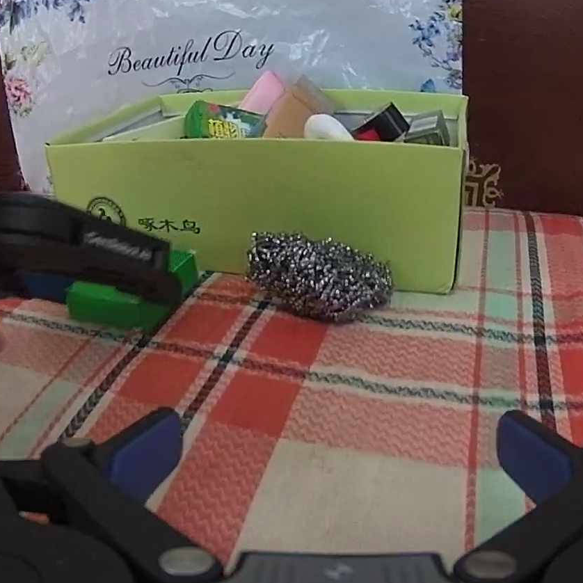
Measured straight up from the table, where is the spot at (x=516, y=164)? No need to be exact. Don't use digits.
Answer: Twenty-nine millimetres
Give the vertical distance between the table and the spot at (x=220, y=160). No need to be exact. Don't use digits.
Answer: Seventy-four millimetres
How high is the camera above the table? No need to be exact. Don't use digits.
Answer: One hundred sixty-two millimetres
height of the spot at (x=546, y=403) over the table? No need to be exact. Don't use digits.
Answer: Zero millimetres
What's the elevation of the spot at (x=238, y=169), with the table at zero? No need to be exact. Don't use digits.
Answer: Sixty-nine millimetres
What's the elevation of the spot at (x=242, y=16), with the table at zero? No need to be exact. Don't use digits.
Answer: One hundred forty-nine millimetres
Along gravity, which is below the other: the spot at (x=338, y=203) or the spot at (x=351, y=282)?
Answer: The spot at (x=351, y=282)
